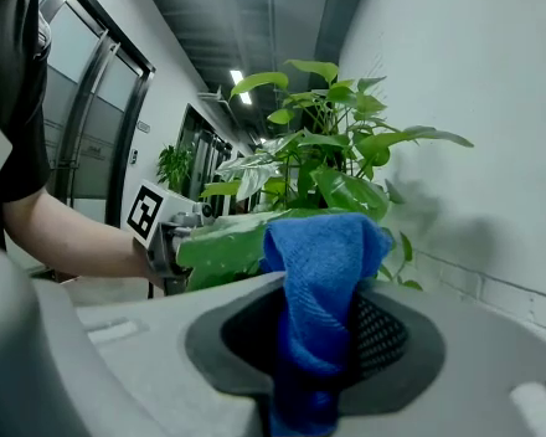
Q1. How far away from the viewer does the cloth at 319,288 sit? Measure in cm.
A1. About 8.2 cm.

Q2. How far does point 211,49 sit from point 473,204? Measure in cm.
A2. About 379.2 cm.

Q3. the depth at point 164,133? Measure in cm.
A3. About 280.4 cm.

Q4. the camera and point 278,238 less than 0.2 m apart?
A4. Yes.

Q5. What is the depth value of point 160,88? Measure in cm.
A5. About 237.8 cm.

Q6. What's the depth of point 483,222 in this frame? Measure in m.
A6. About 0.257 m.

